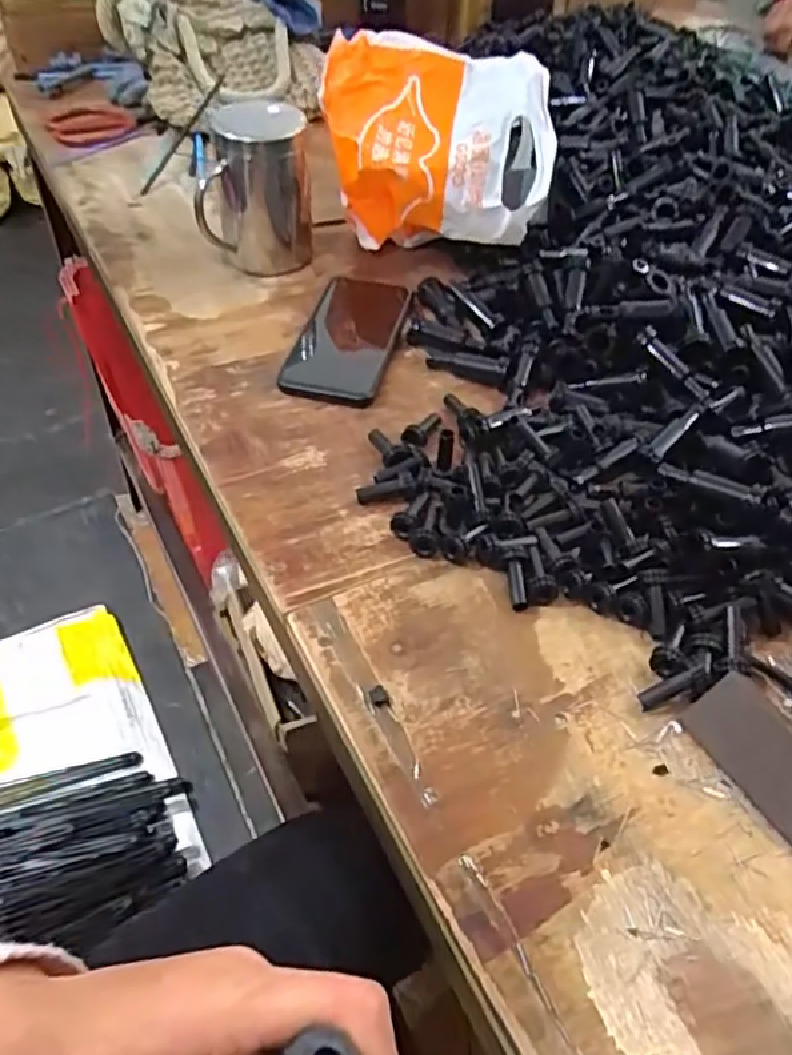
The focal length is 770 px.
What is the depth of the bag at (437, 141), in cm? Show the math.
Opposite edges: (330, 139), (556, 139)
Actual span ≈ 19.8 cm
Span in the image = 556 - 330 = 226 px
Distance from the camera = focal length × actual span / span in the image = 770 × 19.8 / 226 = 67.5 cm
